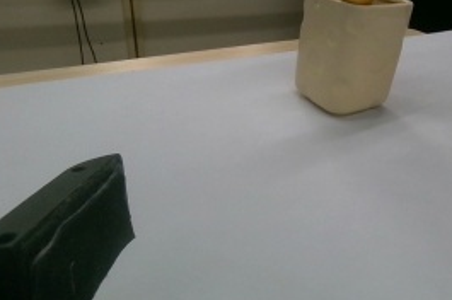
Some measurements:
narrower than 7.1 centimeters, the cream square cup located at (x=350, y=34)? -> No.
